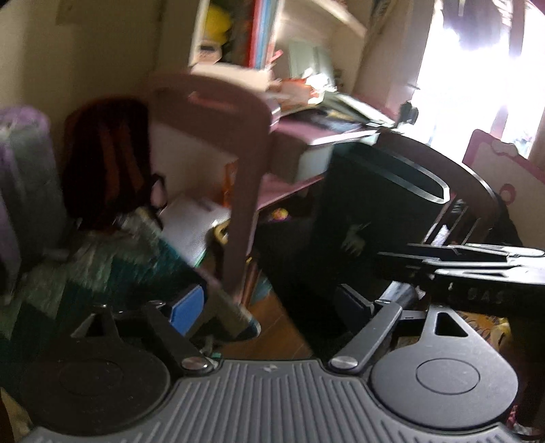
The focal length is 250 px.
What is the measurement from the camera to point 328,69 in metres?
1.03

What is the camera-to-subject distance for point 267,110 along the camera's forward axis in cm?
40.9

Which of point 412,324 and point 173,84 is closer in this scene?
point 412,324

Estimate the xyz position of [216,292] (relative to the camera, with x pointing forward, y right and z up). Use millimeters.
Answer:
(573, -126, -150)

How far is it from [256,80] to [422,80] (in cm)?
120.5

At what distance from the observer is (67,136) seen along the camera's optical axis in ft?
1.56

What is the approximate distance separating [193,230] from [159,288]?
347mm

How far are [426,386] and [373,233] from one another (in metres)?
0.36

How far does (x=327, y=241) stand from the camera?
0.45 m

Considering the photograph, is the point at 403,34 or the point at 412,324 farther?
the point at 403,34

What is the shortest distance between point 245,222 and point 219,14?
587mm

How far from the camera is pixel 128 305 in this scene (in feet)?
1.56

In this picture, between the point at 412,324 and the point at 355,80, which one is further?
the point at 355,80

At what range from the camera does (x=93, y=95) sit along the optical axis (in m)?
0.50

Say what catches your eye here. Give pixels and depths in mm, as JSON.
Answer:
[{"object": "dark green trash bin", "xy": [371, 204], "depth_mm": 368}]

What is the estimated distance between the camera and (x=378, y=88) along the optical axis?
4.090ft

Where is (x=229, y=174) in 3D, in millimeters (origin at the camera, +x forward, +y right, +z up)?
(1002, -162, 214)

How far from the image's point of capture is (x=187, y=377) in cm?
5.4
